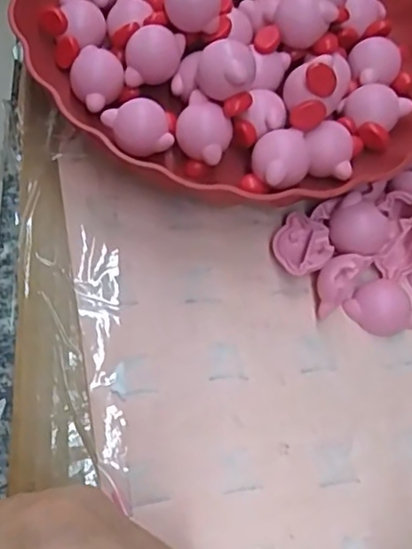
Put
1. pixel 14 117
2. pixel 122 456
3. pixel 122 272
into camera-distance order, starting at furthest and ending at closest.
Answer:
1. pixel 14 117
2. pixel 122 272
3. pixel 122 456

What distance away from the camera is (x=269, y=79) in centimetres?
35.7

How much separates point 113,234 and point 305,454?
14.3 cm

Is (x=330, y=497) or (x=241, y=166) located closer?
(x=330, y=497)

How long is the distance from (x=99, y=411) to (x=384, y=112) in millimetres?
223

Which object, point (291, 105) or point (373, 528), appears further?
point (291, 105)

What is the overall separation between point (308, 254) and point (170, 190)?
81 mm

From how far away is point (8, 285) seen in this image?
30.6cm

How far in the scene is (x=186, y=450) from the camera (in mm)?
283

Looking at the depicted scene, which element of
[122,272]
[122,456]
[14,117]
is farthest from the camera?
[14,117]

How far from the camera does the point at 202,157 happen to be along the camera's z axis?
1.084 feet

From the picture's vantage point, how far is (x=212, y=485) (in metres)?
0.279

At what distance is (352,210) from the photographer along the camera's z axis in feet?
1.055

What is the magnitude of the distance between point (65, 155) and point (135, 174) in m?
0.040

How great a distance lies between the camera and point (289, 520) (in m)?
0.279

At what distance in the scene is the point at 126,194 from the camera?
13.02 inches

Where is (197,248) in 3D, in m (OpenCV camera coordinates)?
(-0.005, -0.013, 0.328)

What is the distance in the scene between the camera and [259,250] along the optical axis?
1.093ft

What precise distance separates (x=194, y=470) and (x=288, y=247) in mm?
124

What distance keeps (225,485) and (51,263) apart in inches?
5.34

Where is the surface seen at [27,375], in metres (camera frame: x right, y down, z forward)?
(-0.084, 0.048, 0.283)

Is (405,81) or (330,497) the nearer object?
(330,497)

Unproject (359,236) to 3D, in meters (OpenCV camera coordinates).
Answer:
(0.075, -0.019, 0.322)
